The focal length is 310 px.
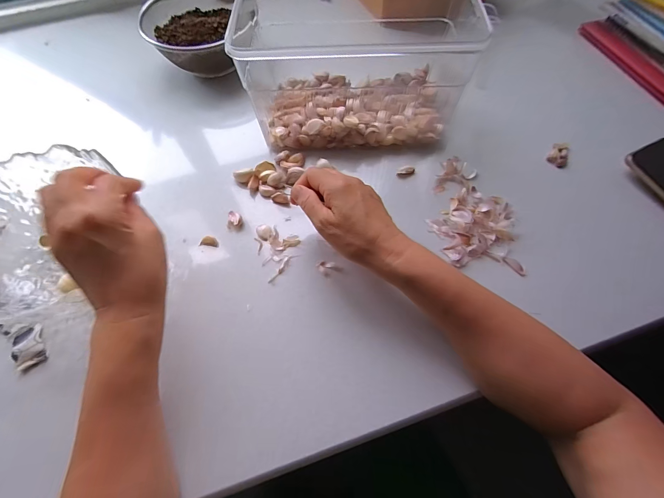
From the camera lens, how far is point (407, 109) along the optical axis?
17.31 inches

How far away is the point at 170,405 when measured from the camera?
298mm

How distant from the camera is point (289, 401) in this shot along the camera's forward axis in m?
0.30

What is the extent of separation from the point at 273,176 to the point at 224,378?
9.82 inches

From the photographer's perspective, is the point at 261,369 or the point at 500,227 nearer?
the point at 261,369

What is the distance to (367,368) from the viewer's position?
1.036 feet

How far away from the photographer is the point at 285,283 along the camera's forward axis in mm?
353

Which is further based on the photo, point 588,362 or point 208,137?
point 208,137

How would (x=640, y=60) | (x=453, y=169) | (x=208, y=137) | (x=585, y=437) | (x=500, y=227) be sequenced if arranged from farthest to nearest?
(x=208, y=137), (x=640, y=60), (x=453, y=169), (x=500, y=227), (x=585, y=437)

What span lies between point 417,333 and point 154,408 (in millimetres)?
251

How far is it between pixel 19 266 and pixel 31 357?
0.375 feet

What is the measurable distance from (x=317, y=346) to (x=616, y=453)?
0.25 meters

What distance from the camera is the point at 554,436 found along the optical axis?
26.8cm

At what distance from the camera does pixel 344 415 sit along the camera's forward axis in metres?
0.29

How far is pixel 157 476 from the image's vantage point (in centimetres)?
24.3

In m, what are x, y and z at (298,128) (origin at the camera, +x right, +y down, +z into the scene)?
(-0.047, -0.166, 0.423)

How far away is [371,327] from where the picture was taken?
330 mm

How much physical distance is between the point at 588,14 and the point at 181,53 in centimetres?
70.0

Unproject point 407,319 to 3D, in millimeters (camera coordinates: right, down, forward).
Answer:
(81, 76, 331)

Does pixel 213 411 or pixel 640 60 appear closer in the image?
pixel 213 411

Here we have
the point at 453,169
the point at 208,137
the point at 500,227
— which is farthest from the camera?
the point at 208,137

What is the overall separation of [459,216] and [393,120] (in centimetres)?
16.9

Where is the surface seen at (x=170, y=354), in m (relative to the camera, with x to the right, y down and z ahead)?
(-0.167, 0.108, 0.316)
